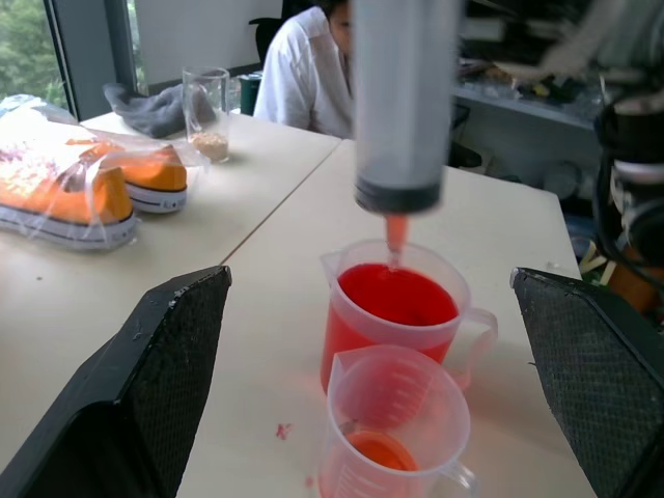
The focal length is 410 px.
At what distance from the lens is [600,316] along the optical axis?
0.224ft

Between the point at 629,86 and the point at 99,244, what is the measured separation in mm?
428

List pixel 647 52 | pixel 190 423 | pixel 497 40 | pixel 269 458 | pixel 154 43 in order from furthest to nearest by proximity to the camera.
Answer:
pixel 154 43 > pixel 269 458 > pixel 647 52 > pixel 497 40 > pixel 190 423

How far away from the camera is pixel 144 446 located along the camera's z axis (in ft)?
0.196

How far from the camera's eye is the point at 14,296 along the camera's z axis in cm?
33.3

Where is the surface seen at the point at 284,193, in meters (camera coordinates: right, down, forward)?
(-0.063, -0.078, 0.547)

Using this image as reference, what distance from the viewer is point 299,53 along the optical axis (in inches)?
33.33

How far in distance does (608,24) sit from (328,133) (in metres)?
0.778

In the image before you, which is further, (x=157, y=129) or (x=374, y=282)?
(x=157, y=129)

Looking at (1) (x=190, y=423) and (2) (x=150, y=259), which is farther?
(2) (x=150, y=259)

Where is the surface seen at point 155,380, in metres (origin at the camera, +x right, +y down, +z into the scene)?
(-0.027, 0.020, 0.063)

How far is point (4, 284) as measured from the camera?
0.342m

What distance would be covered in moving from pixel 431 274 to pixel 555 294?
0.195 m

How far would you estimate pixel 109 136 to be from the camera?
1.365 feet

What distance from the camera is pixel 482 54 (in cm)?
17.6

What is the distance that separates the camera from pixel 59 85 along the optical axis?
2.603 feet

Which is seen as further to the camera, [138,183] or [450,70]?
[138,183]

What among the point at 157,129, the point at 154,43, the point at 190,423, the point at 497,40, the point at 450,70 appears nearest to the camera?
the point at 190,423

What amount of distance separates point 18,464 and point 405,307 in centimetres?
24.5

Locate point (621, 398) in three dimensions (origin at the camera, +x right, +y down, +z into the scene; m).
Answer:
(0.045, 0.023, 0.063)

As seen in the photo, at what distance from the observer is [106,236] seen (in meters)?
0.383

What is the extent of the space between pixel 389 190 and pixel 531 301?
84mm

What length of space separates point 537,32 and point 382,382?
0.192m
